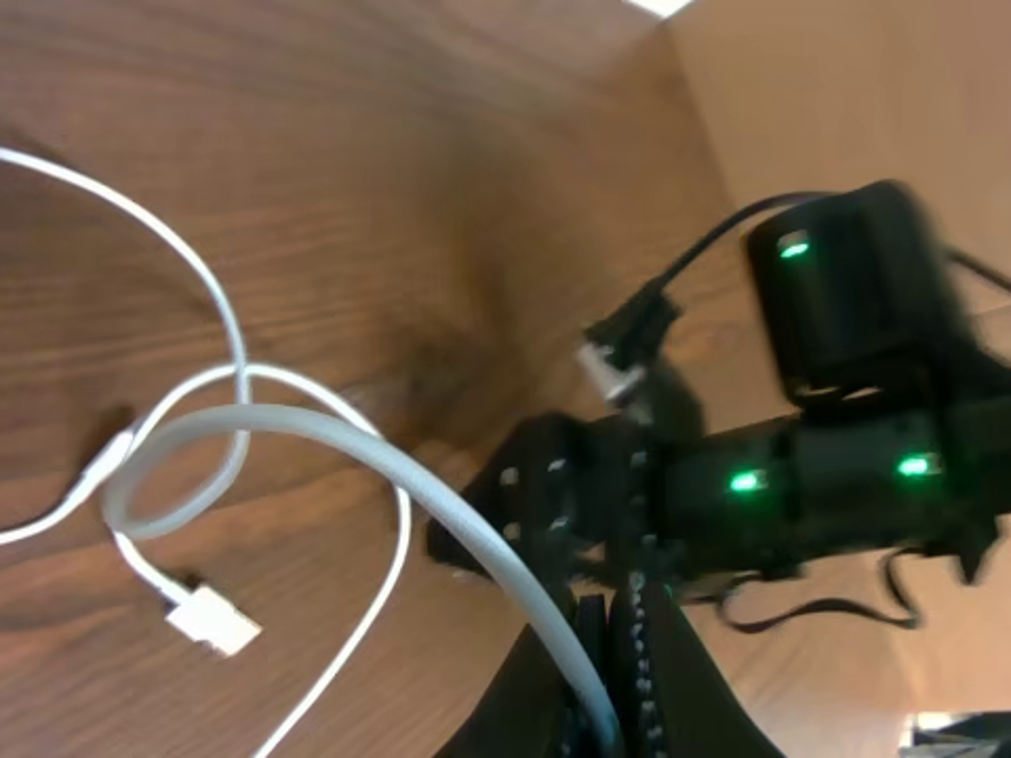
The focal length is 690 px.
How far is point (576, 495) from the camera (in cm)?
26.1
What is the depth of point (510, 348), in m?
0.40
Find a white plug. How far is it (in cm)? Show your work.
Pixel: (205, 617)
Edge pixels: (183, 600), (244, 646)
Size in the image = √((244 − 183)² + (646 − 600)²) = 76 px
Physical size ≈ 2.7 cm
Depth = focal length × physical size ÷ size in the image = 690 × 2.7 ÷ 76 = 24.5 cm
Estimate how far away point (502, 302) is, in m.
0.41
